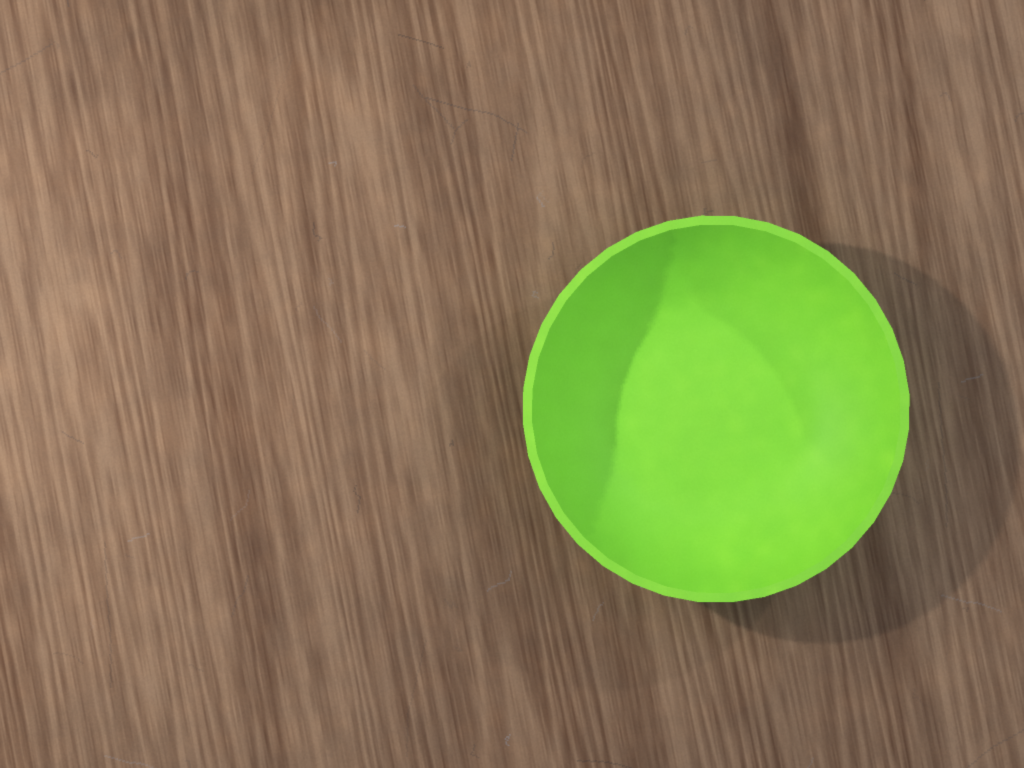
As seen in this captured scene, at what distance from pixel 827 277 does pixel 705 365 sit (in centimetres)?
5.2

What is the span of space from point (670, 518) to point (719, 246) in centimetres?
9.4

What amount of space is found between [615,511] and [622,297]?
0.07 metres

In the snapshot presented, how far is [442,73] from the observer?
0.69 m

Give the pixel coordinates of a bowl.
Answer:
[716,408]

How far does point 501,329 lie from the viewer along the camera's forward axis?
682 millimetres

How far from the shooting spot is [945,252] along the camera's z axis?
2.241 feet

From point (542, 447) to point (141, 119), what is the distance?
18.0 cm

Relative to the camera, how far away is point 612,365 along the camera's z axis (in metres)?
0.68

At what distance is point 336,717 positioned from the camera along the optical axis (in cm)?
67.7

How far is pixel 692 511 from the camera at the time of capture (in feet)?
2.22

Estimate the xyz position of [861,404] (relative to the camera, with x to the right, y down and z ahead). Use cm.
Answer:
(11.7, 0.7, 66.6)

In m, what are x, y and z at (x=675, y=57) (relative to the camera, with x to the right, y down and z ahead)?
(0.057, -0.113, 0.685)

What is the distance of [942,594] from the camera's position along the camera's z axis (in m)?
0.68

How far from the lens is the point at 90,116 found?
2.246 feet
